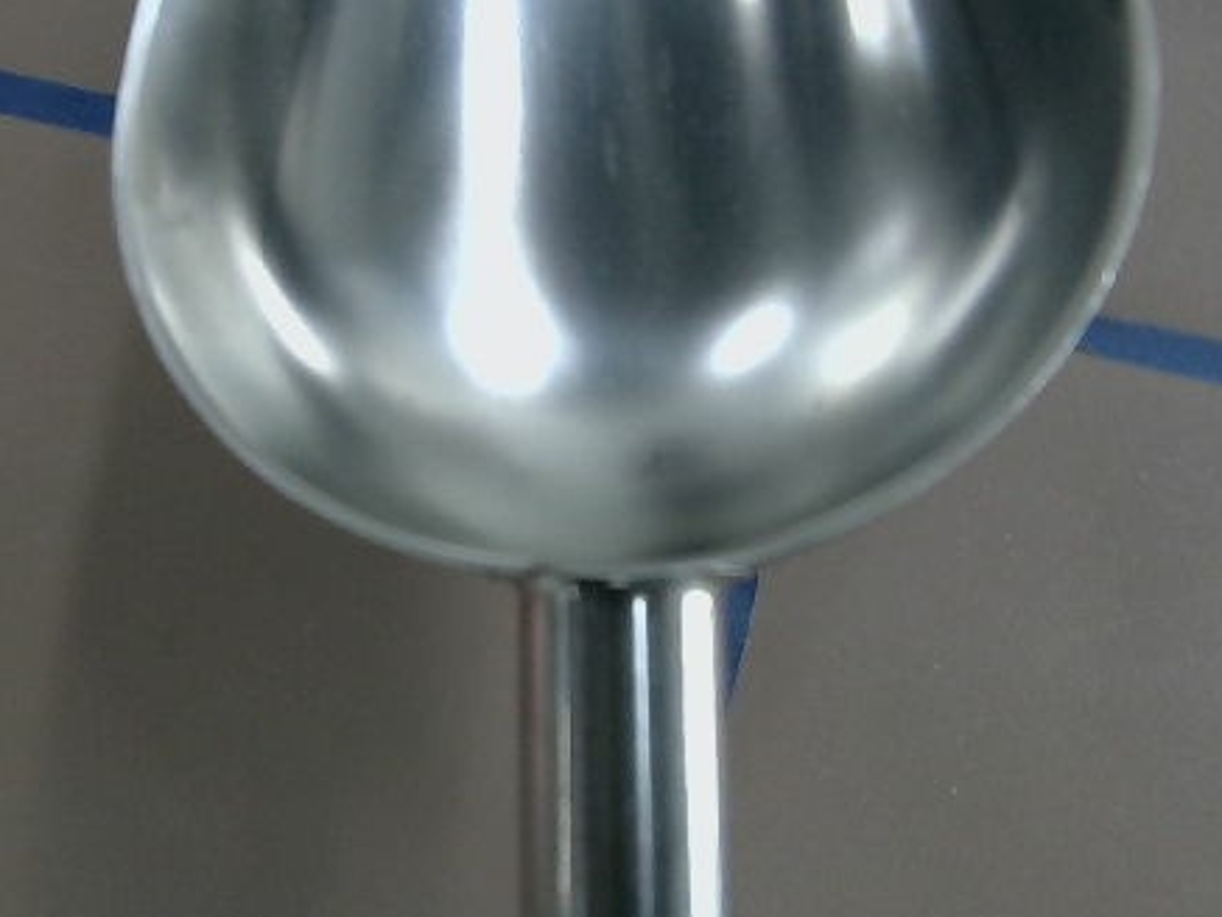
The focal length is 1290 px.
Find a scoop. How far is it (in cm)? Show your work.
Location: (633, 135)
Endpoints: (191, 399), (1024, 399)
Span in pixels = 1024 - 191 = 833 px
Physical span ≈ 8.9 cm
Depth = focal length * physical span / span in pixels = 1290 * 8.9 / 833 = 13.8 cm
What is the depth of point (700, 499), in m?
0.13
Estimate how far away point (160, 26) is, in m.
0.15
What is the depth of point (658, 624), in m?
0.12
